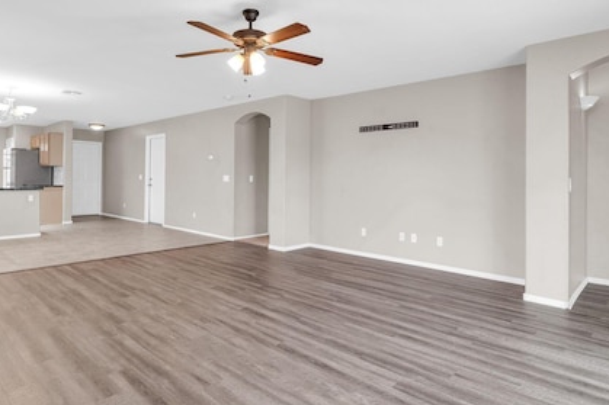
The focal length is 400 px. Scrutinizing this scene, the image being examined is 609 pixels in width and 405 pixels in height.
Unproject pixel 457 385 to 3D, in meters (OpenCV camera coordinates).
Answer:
(0.90, 1.08, 2.49)

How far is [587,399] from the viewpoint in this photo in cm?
238

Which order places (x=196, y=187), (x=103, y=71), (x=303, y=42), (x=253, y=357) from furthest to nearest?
1. (x=196, y=187)
2. (x=103, y=71)
3. (x=303, y=42)
4. (x=253, y=357)

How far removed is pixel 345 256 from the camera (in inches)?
245

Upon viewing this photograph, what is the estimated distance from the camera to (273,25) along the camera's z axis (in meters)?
3.43

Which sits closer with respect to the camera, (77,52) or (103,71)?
(77,52)

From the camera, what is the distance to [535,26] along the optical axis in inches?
137

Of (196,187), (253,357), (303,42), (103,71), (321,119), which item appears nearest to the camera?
(253,357)

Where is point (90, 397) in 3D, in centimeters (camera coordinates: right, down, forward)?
(-118, 107, 224)

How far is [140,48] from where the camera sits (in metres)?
4.06

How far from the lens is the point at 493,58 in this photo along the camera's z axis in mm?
4429

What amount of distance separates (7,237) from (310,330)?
6866 mm

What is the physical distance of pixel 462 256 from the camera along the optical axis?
5.20 metres

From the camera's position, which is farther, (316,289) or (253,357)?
(316,289)

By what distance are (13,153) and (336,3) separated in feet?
31.0

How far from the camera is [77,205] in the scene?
10.8m

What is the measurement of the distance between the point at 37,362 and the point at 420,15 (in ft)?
12.4

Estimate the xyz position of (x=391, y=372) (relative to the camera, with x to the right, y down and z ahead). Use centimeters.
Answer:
(55, 107, 263)

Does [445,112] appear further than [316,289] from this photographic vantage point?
Yes

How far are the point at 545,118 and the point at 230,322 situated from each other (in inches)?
135

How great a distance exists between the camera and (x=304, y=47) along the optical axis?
160 inches

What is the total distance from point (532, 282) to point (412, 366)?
2.03 meters

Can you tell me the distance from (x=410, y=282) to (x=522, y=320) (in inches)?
53.4
